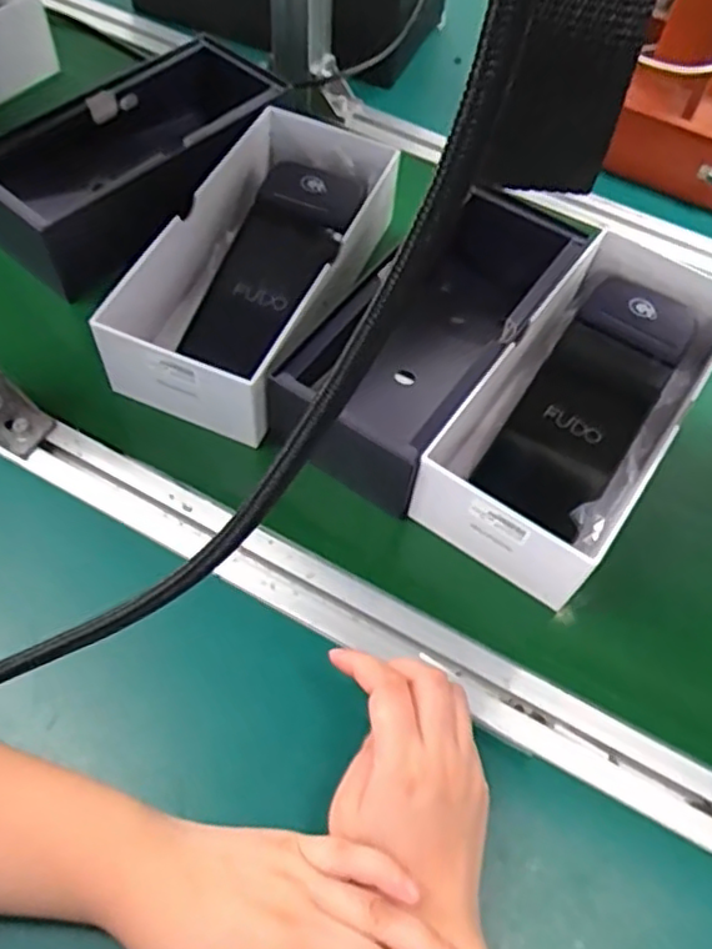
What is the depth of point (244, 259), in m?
0.532
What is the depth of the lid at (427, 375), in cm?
54.1
